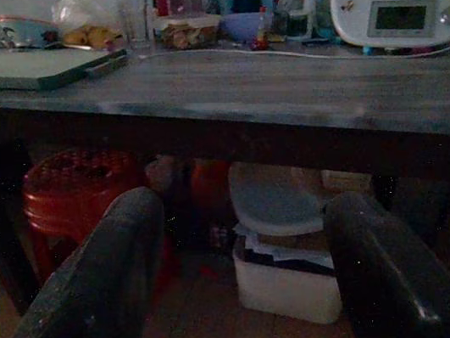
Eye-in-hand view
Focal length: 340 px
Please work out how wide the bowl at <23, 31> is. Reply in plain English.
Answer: Looks like 6.1 centimetres.
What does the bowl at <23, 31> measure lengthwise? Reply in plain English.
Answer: Roughly 12.5 centimetres at its longest.
